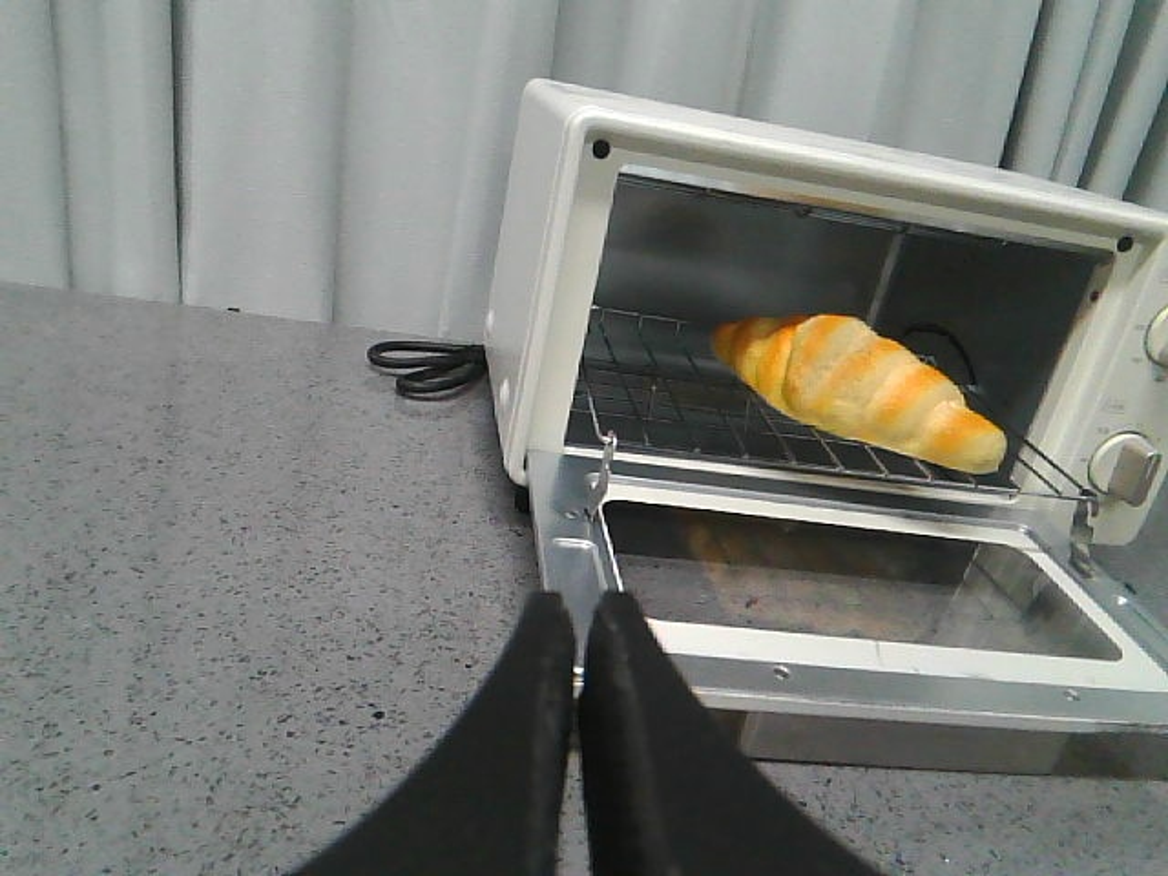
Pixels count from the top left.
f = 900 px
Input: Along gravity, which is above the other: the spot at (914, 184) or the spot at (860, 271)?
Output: The spot at (914, 184).
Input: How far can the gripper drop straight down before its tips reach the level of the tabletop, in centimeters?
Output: 15.5 cm.
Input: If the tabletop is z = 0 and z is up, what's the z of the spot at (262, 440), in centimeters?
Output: 0.0 cm.
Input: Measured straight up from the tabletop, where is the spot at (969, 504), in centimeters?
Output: 4.2 cm.
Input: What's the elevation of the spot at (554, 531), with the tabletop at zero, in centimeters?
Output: 3.8 cm.
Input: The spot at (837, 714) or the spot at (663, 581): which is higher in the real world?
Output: The spot at (837, 714).
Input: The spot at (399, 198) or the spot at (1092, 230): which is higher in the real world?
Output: The spot at (1092, 230).
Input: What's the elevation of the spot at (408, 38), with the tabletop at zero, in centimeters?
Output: 20.5 cm.
